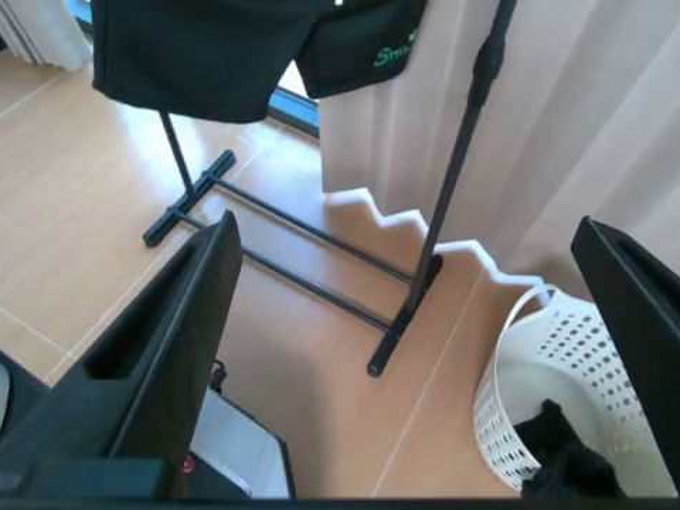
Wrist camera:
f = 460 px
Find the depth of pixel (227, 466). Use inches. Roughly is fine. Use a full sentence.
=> Pixel (227, 466) sits 33 inches from the camera.
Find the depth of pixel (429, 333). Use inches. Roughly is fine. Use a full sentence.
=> Pixel (429, 333) sits 50 inches from the camera.
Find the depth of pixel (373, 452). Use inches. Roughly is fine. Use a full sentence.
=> Pixel (373, 452) sits 44 inches from the camera.
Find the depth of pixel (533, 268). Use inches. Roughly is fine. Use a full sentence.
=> Pixel (533, 268) sits 50 inches from the camera.
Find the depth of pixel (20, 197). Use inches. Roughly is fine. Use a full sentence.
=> Pixel (20, 197) sits 57 inches from the camera.
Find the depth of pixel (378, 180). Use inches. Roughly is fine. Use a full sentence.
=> Pixel (378, 180) sits 52 inches from the camera.
